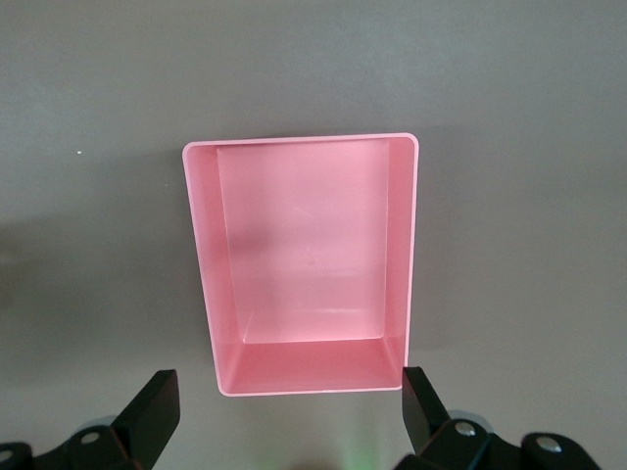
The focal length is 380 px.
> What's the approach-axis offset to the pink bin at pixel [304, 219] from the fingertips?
357 mm.
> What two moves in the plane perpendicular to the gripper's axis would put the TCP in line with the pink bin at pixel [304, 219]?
Left: 1 mm, then up: 41 mm.
